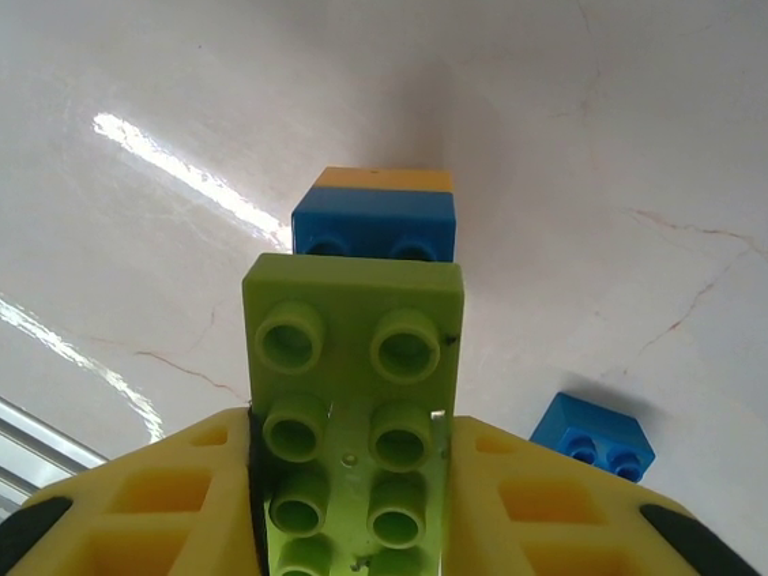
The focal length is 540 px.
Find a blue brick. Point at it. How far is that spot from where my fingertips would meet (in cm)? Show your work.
Where the fingertips would meet: at (353, 440), depth ≈ 9.4 cm
Blue brick: at (373, 222), depth ≈ 10.1 cm
Forward = object depth − fingertip depth = 10.1 − 9.4 = 0.7 cm
Right of the fingertips ≈ 0.4 cm
Down from the fingertips ≈ -3.9 cm
Total distance = √(forward² + right² + down²) = √(0.7² + 0.4² + (-3.9)²) = 4.0 cm
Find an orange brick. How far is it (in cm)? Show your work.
Position in the image: (383, 177)
Edges: (319, 176), (451, 181)
Size in pixels = √((451 − 319)² + (181 − 176)²) = 132 px
Physical size ≈ 3.1 cm
Depth = focal length × physical size ÷ size in pixels = 540 × 3.1 ÷ 132 = 12.7 cm
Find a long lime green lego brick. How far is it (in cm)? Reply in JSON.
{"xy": [356, 372], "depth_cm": 7.7}
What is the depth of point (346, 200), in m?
0.109
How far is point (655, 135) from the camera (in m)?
0.158
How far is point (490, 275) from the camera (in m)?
0.182
